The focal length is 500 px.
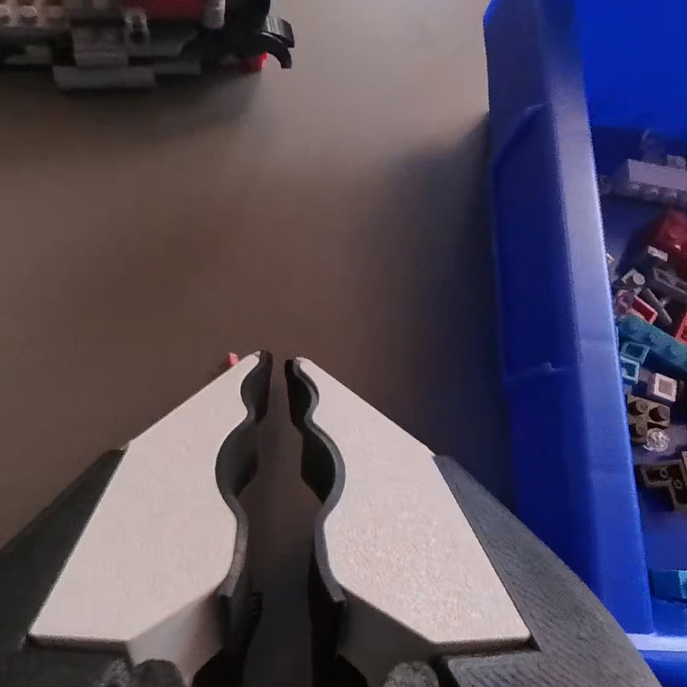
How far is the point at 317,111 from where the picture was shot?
0.658 ft

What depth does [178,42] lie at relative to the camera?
0.570ft

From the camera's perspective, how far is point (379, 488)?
8.7 centimetres

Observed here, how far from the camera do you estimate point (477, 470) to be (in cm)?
16.6

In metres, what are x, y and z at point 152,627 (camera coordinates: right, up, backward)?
(-0.025, -0.037, -0.058)

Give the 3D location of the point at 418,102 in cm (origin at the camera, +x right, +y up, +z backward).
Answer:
(2.6, 9.1, -21.5)

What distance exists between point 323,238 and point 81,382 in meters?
0.094

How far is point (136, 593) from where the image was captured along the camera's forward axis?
62 mm

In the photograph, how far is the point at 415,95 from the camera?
0.216 m

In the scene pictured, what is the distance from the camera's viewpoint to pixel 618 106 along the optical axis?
0.226 m

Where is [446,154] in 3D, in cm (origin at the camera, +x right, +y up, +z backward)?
(3.7, 7.0, -21.0)

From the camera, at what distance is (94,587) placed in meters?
0.062

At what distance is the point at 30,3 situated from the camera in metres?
0.164

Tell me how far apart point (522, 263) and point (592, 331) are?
0.030m
